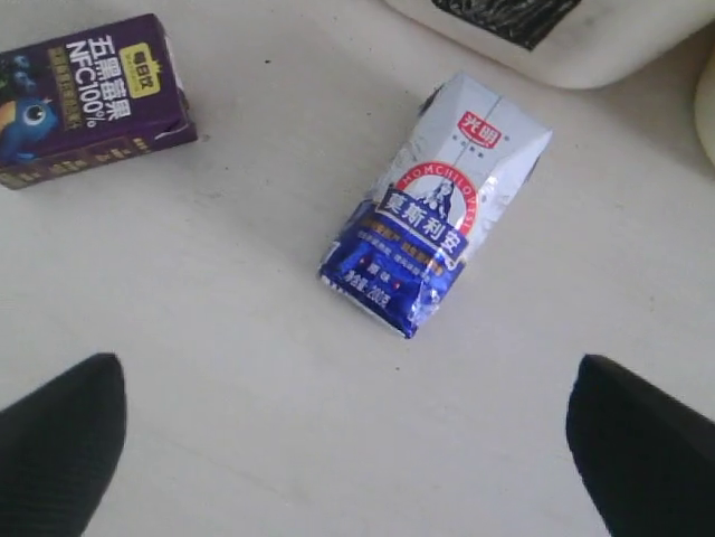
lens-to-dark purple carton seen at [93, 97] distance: 0.232 m.
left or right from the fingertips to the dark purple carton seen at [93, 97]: Left.
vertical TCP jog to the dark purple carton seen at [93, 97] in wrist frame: Up 0.048 m.
